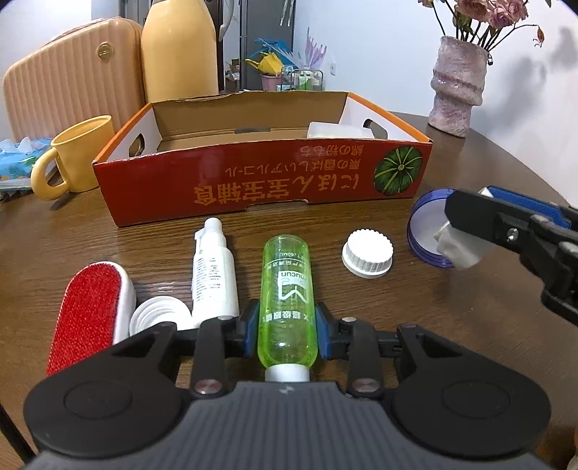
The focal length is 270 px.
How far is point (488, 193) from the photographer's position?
0.11 m

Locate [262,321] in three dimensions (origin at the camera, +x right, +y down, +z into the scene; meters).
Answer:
(-0.013, 0.041, 0.134)

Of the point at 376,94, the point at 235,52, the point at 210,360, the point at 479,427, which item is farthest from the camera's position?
the point at 235,52

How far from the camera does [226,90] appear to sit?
345.9 centimetres

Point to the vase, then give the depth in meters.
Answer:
(457, 87), 0.441 meters

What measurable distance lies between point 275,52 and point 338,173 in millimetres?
2518

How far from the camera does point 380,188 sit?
26.6cm

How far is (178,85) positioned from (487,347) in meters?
0.53

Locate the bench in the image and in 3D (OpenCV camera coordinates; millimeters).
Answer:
[452,325], at (120, 62, 165)

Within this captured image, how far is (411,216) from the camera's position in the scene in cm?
20.3

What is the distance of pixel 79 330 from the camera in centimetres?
11.7

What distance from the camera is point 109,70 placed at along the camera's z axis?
306 mm

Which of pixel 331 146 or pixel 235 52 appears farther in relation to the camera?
pixel 235 52

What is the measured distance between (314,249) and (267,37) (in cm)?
298.4

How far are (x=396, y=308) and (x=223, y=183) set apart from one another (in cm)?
17.0

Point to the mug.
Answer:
[81,159]

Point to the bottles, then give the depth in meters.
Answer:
(287, 297), 0.139 meters

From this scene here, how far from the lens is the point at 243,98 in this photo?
0.38 m

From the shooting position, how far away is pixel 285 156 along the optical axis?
0.713 ft

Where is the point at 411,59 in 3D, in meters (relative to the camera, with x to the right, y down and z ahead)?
(0.519, -0.767, 0.861)

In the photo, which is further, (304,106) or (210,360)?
(304,106)

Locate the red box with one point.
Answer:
(260, 174)
